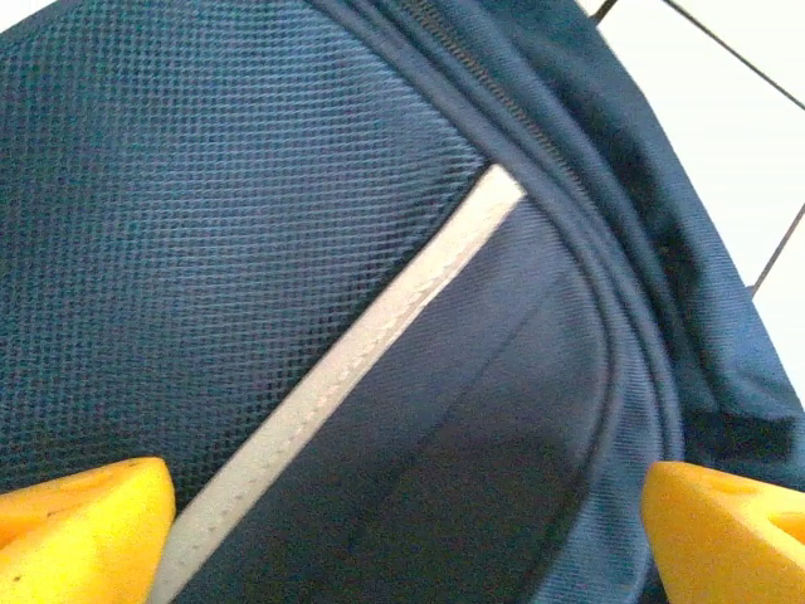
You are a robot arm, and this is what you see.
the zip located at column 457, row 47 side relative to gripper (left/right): right
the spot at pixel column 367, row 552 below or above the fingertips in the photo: below
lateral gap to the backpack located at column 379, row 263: left by 0.6 cm
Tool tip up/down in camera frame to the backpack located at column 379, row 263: up
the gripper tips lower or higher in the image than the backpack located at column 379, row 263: lower
